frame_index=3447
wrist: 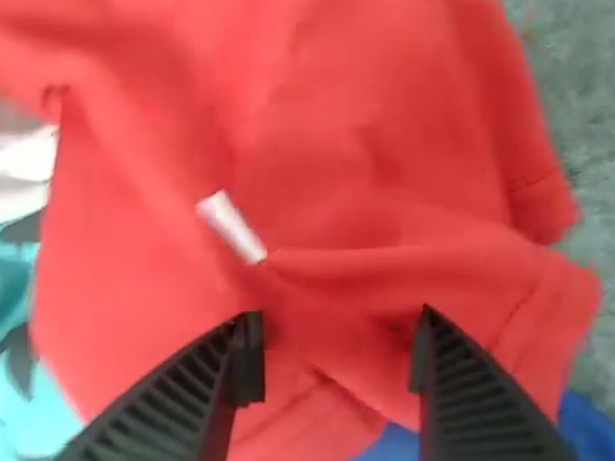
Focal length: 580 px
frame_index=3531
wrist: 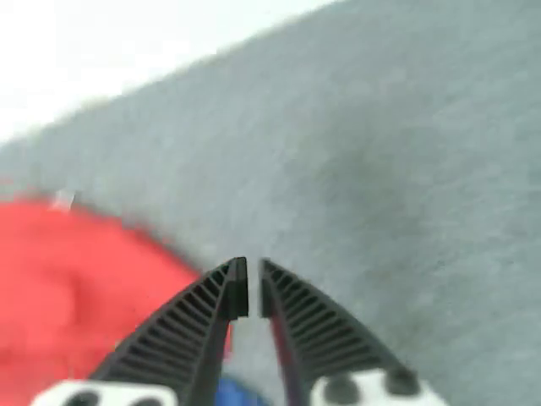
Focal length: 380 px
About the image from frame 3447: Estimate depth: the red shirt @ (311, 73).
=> Approximately 13.1 centimeters.
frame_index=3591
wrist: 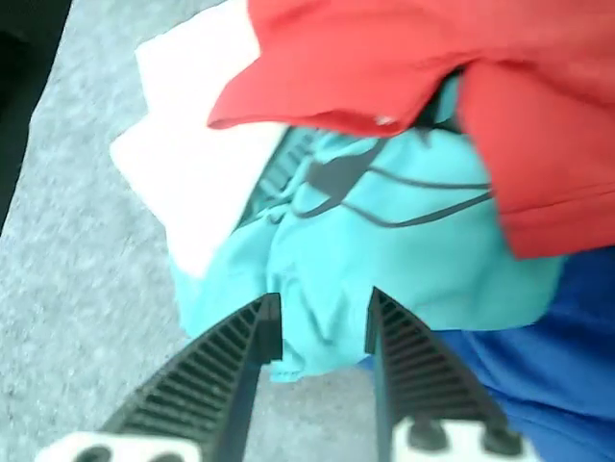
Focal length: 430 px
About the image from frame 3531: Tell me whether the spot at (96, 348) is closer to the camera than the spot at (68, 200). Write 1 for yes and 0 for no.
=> 1
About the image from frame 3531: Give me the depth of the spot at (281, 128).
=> Approximately 37.6 centimeters.
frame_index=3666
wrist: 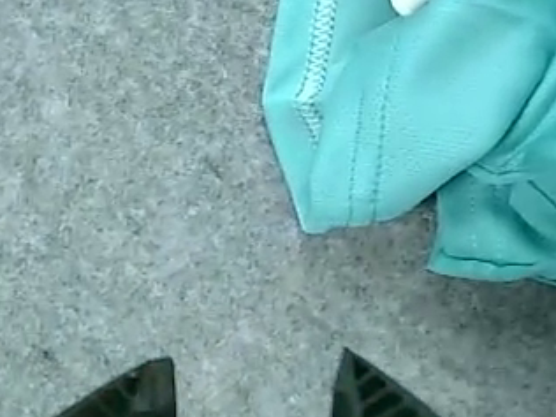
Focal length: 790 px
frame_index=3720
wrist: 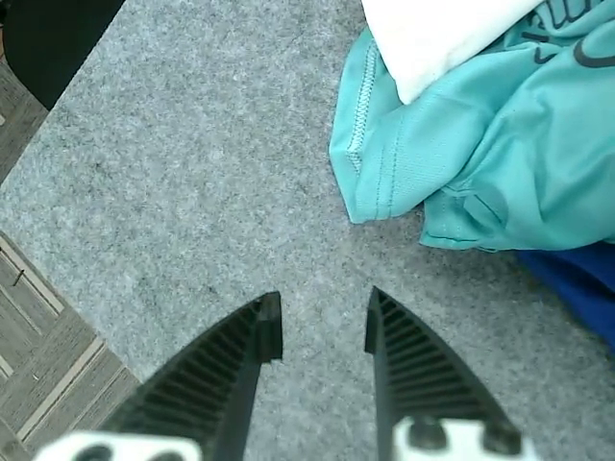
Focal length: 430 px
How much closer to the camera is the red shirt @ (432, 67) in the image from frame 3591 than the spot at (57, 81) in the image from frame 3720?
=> 51.9 centimeters.
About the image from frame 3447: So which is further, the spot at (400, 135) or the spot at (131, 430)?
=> The spot at (400, 135).
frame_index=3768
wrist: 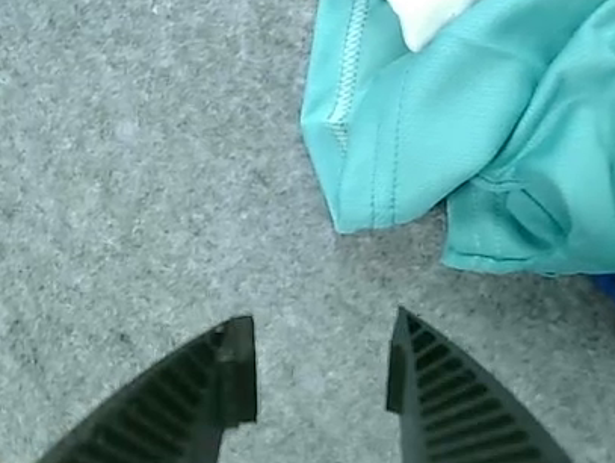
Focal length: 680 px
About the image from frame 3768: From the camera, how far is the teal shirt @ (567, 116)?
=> Approximately 19.0 centimeters.
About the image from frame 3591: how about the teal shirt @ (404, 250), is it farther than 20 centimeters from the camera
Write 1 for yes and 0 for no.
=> 0
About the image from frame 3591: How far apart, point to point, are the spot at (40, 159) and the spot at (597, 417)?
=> Approximately 36.5 centimeters.
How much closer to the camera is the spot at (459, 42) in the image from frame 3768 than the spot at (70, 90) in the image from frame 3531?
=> 22.3 centimeters.
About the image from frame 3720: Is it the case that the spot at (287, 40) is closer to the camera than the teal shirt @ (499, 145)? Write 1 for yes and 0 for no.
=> 0
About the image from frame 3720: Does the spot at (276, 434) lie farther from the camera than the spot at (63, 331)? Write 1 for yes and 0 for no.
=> 0
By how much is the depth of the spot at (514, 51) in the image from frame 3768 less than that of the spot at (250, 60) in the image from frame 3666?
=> 5.7 centimeters.
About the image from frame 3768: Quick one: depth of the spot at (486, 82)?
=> Approximately 18.9 centimeters.
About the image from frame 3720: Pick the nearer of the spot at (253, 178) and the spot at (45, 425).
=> The spot at (253, 178).
